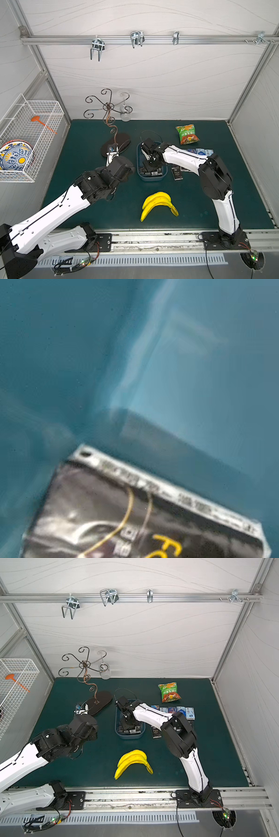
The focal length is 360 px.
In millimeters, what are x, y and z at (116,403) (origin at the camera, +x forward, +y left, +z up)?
(122, 6, 4)

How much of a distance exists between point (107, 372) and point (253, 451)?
52mm

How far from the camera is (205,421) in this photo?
4.55 inches

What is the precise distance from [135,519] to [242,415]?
0.149ft

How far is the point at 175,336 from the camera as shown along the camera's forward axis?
0.379 ft

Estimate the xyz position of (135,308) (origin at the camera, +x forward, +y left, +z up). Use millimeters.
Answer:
(113, 0, 31)

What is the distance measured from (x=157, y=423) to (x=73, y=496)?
34 mm

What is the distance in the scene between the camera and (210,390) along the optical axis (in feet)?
0.375

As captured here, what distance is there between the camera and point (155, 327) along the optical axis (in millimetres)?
117

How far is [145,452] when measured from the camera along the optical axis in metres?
0.121

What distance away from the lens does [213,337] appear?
0.370ft

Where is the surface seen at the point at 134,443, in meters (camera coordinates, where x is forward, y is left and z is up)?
(0.121, 0.001, -0.008)

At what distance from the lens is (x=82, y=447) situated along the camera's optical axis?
118mm

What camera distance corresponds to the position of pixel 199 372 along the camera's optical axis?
11.5 centimetres

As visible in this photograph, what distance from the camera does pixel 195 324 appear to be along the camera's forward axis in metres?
0.114
